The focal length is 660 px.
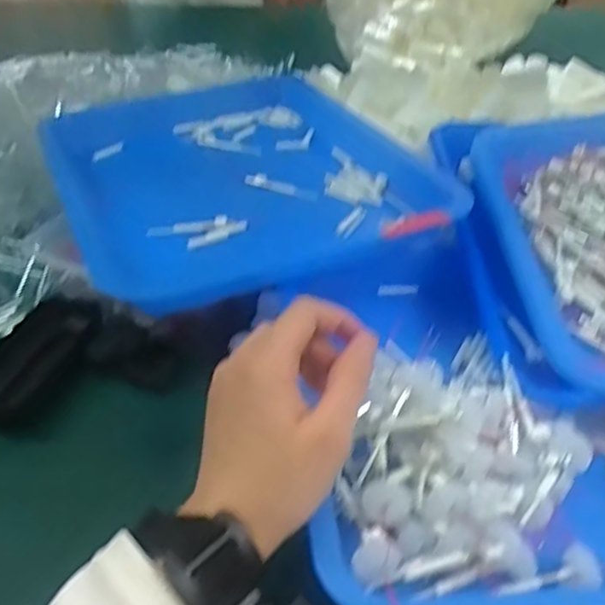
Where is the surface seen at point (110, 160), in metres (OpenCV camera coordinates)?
(-0.170, -0.125, 0.586)

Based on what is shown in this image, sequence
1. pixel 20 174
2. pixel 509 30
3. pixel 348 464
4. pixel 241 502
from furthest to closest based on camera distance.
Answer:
pixel 509 30 > pixel 20 174 > pixel 348 464 > pixel 241 502

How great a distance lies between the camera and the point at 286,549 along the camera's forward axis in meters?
0.291

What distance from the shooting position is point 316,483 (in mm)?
288

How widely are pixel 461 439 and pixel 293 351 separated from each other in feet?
0.313

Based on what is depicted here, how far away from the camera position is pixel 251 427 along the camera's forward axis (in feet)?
0.936

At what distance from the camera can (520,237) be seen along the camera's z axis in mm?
457

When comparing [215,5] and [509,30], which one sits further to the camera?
[215,5]

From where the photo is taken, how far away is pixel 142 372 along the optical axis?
0.456m

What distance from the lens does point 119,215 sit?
49.7 cm

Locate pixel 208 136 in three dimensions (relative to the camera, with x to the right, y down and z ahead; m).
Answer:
(-0.088, -0.156, 0.624)

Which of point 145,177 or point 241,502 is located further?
point 145,177

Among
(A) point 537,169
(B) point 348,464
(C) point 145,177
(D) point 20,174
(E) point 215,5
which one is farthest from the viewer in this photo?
(E) point 215,5

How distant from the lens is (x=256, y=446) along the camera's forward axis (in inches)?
11.14

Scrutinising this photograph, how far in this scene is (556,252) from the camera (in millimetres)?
447

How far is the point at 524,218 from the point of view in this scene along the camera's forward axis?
1.561 ft

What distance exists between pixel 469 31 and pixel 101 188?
0.505 meters

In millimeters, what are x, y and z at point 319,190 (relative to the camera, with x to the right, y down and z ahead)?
(14, -90, 532)

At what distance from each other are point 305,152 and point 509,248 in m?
0.223

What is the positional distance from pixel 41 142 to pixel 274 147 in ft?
0.688

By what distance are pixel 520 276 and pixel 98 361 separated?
286 mm

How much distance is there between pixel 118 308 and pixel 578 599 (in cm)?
34.7

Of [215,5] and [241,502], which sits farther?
[215,5]
